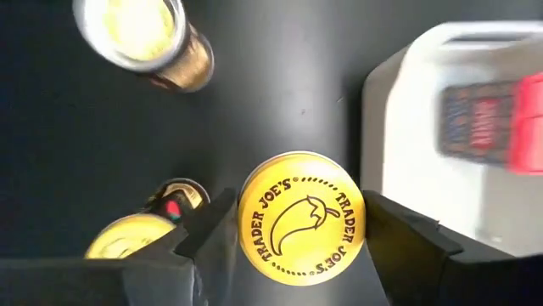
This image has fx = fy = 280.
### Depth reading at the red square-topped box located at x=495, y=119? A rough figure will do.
Estimated at 199mm.

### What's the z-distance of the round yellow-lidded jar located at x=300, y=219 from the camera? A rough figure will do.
The round yellow-lidded jar located at x=300, y=219 sits about 100mm away.

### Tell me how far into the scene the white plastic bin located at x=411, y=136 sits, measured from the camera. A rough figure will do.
Roughly 260mm.

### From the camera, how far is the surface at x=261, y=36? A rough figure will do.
239mm or so.

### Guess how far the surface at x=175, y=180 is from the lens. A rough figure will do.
That's 242mm.

